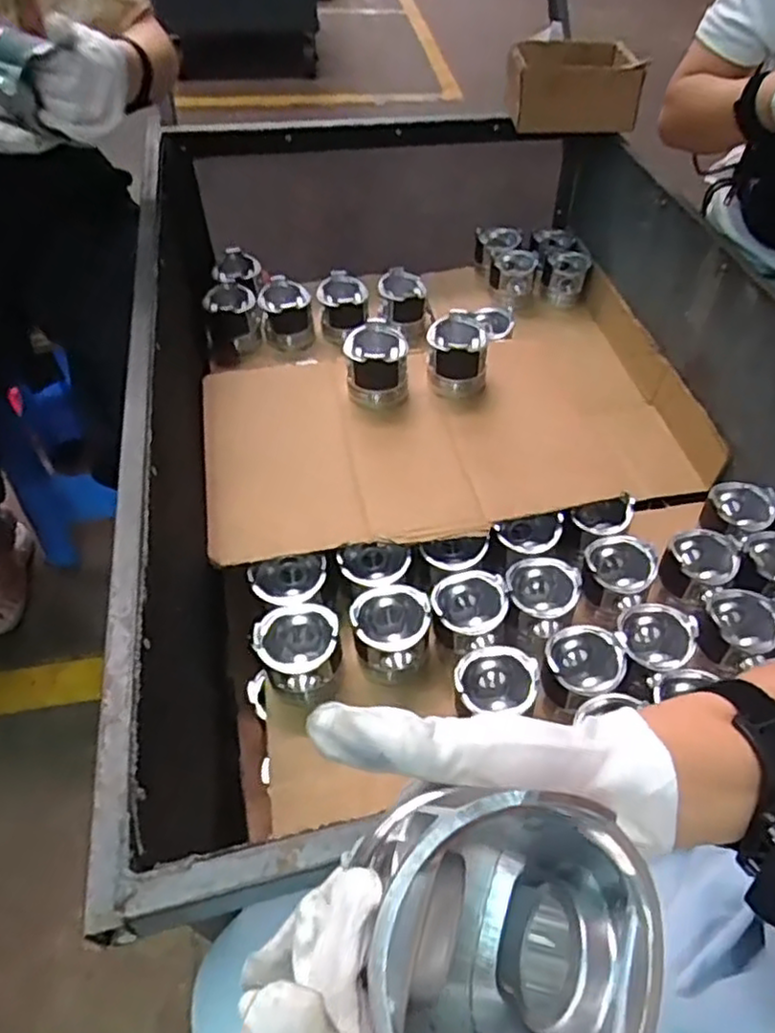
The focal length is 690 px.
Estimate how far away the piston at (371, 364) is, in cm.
92.1
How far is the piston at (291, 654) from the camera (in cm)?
73.2
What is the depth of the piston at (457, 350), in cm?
96.7
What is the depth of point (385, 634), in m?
0.72
